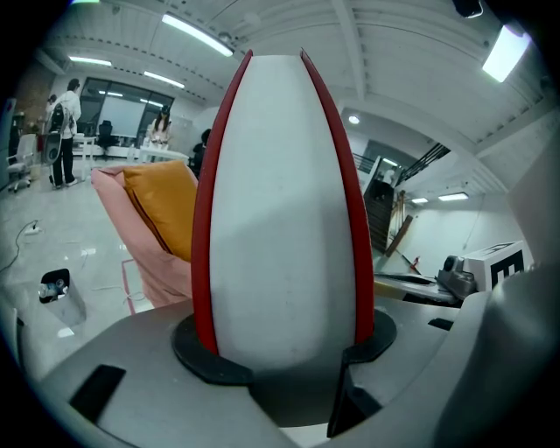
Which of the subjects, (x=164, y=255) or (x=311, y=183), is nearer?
(x=311, y=183)

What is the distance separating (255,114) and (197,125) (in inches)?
235.09

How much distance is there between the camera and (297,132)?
71 mm

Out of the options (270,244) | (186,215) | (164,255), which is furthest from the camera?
(186,215)

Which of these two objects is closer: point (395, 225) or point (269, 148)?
point (269, 148)

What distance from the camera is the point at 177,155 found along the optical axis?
1.778 m

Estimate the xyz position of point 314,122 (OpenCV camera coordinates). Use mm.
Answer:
(21, -67, 73)

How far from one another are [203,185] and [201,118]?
6.076 m

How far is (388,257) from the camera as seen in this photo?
3.185 meters

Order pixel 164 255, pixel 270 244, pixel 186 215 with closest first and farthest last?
pixel 270 244, pixel 164 255, pixel 186 215

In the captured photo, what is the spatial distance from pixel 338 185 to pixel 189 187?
0.627 m

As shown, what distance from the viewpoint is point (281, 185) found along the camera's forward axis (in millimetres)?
65

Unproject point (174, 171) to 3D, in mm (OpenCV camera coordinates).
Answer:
(-433, -211, 426)

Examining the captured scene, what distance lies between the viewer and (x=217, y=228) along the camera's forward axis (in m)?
0.061

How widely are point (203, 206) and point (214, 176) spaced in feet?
0.060

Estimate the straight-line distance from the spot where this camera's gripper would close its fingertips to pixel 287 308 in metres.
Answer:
0.058

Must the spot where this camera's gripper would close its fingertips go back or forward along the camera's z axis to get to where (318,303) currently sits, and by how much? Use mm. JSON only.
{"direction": "back", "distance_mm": 55}

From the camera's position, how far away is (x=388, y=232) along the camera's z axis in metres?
3.716

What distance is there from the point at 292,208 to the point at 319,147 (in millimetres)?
42

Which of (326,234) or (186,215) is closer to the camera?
(326,234)

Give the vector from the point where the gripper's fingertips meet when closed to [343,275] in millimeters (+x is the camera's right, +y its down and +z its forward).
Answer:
(21, -29, -53)

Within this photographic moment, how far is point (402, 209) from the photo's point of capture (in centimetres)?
367.5

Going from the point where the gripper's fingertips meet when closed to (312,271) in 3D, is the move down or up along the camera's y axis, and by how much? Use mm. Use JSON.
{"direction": "up", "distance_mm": 32}

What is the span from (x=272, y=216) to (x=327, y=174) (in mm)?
37

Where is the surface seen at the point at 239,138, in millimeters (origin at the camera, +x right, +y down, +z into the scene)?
(-26, -53, 71)

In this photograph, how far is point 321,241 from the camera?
6.0 centimetres

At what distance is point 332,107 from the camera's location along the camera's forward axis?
7.5 centimetres
